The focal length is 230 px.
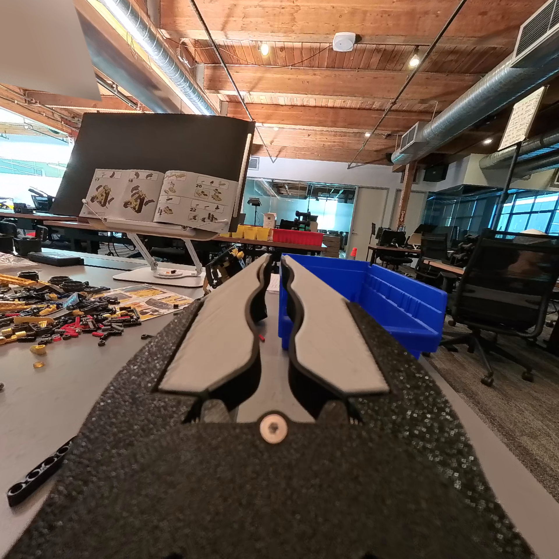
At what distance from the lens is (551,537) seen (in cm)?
14.0

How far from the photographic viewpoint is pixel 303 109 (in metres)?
4.982

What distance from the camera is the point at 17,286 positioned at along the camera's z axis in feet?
1.496

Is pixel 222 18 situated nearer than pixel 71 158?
No

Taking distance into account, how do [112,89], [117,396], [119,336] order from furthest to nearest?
[112,89] → [119,336] → [117,396]

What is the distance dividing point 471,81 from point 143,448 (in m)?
5.589

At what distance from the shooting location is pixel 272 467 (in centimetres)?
4.6

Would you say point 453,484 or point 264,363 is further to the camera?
point 264,363

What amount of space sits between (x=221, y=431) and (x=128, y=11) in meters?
3.565

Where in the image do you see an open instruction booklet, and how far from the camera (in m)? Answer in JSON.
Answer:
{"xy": [160, 196], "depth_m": 0.527}

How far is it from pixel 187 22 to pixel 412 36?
2621 mm

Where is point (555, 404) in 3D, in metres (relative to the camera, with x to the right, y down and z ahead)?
(1.662, 0.754, 1.414)

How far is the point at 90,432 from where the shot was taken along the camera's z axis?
0.181 ft

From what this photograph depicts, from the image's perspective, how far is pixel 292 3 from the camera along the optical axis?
2.652 meters

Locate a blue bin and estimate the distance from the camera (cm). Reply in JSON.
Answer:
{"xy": [393, 305], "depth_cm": 40.1}

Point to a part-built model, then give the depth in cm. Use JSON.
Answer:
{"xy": [225, 266], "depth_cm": 36.4}

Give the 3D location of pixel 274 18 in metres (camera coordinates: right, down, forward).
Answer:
(-0.059, -3.018, 2.711)

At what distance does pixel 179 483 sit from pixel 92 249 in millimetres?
3041

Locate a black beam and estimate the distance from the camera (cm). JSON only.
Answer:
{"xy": [36, 475], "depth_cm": 14.1}

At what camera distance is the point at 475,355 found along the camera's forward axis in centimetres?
196.5

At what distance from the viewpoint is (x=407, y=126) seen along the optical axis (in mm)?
4825
